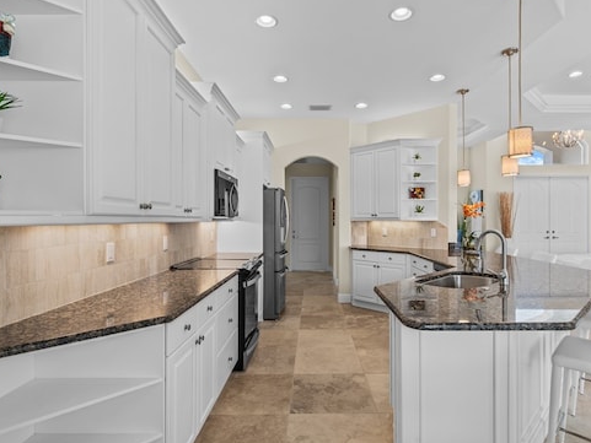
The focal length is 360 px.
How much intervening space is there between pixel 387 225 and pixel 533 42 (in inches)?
124

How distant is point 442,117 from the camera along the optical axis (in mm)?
5080

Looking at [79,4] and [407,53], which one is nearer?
[79,4]

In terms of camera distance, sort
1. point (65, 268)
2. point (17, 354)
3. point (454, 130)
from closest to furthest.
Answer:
point (17, 354) < point (65, 268) < point (454, 130)

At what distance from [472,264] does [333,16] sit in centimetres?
221

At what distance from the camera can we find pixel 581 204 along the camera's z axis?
7469 millimetres

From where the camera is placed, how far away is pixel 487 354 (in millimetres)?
1715

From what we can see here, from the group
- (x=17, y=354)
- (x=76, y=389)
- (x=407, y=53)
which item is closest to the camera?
(x=17, y=354)

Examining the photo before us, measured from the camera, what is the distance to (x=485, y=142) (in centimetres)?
737

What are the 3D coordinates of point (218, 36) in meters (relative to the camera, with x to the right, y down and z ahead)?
(-0.66, -1.59, 3.03)

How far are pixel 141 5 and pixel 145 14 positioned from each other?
0.18 ft

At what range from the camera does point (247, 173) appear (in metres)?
4.64

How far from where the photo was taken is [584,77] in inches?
178

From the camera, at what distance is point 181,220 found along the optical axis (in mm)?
2670

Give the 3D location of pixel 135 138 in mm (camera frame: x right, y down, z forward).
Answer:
(-841, -444, 1900)

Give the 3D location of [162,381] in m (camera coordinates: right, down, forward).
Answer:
(-0.63, 0.76, 1.76)

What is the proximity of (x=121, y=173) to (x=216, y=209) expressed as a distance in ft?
4.94

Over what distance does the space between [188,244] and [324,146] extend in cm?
294

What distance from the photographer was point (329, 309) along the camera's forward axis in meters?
5.35

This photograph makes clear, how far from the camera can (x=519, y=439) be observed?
1.80 meters

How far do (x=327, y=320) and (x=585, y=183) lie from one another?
6.68 m

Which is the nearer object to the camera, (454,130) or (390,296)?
(390,296)

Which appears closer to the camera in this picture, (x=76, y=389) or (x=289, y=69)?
(x=76, y=389)
